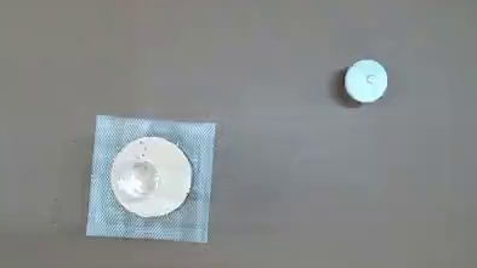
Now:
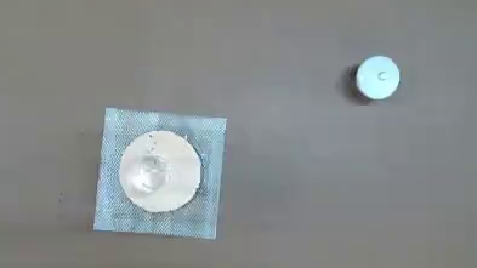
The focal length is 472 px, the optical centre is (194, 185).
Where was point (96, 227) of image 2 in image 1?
[89, 233]
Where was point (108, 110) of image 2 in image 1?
[99, 118]
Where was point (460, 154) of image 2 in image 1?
[449, 155]
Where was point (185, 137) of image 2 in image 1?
[175, 143]
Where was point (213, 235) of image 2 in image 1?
[204, 239]
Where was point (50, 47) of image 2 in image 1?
[43, 56]
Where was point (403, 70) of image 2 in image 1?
[391, 73]
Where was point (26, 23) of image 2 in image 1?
[18, 33]
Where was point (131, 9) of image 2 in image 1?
[122, 17]
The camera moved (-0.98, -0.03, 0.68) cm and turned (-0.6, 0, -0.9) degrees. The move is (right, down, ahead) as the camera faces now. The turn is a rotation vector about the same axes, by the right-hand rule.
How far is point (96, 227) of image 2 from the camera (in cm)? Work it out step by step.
Same point in image 1: (89, 233)
Lens distortion: small
Without the rotation = (89, 233) rotated by (0.6, 0, 0.9) degrees = (88, 226)
Parallax in x = 88 - 96 = -8 px, too small to triangulate
Depth: about 49.1 cm
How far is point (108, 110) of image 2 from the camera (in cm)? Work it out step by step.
Same point in image 1: (99, 118)
Lens distortion: small
Without the rotation = (99, 118) rotated by (0.6, 0, 0.9) degrees = (100, 111)
Parallax in x = 100 - 108 = -8 px, too small to triangulate
Depth: about 48.5 cm
